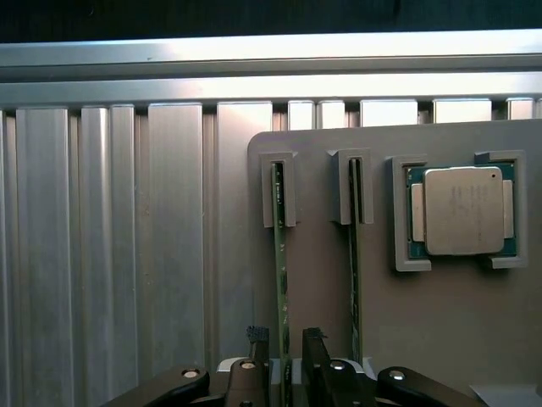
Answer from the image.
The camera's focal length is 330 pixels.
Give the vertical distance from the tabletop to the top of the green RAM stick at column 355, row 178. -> 3.4 cm
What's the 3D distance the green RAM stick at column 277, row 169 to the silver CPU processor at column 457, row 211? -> 9.0 cm
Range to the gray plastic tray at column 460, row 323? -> 17.7 cm
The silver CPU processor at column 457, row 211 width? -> 4.4 cm
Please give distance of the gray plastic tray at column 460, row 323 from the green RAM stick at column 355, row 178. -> 10.1 cm
